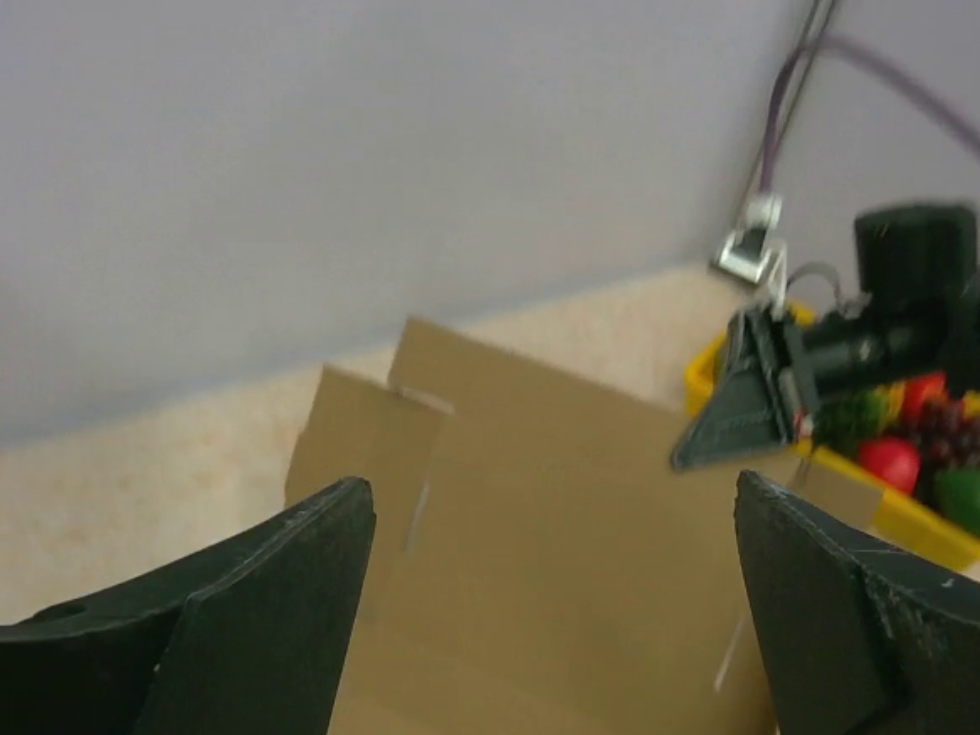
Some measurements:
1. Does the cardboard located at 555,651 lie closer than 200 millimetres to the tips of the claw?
No
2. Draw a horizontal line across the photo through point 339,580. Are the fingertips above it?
Yes
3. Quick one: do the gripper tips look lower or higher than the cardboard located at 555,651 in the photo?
Higher
